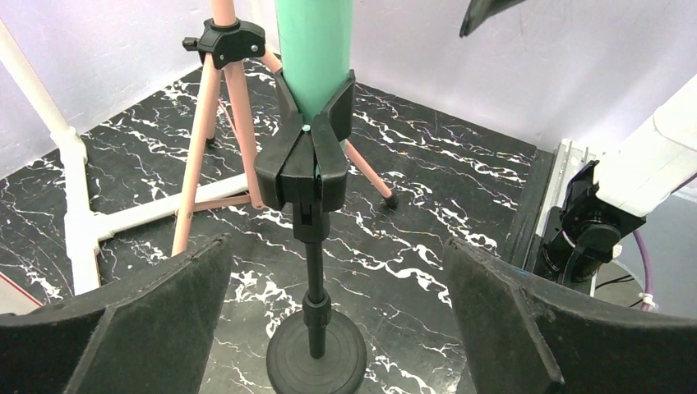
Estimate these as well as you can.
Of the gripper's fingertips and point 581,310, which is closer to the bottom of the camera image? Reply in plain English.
Point 581,310 is nearer the bottom of the camera image than the gripper's fingertips.
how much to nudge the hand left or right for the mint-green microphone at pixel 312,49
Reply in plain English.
Roughly 1.1 centimetres left for the mint-green microphone at pixel 312,49.
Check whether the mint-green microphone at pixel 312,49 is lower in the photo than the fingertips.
No.
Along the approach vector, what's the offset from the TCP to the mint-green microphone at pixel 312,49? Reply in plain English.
6.8 centimetres forward.
